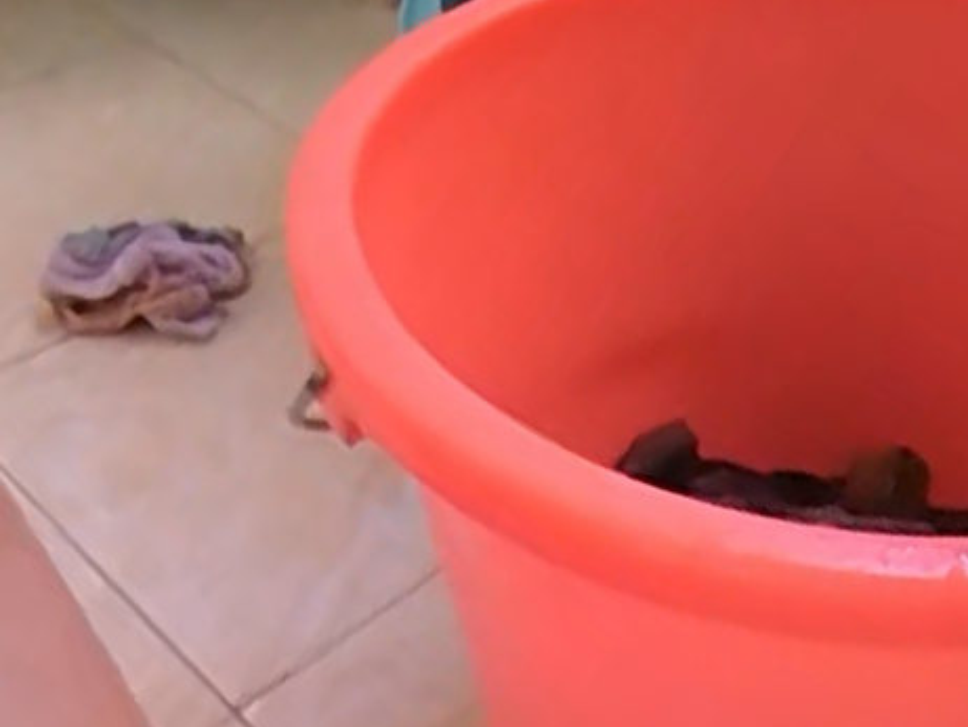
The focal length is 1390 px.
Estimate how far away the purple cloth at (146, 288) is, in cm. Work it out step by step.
Endpoints: (43, 272), (250, 284)
Real span ≈ 12.1 cm
Span in the image = √((250 - 43)² + (284 - 272)²) = 207 px
Distance from the camera = focal length · real span / span in the image = 1390 · 12.1 / 207 = 81.3 cm
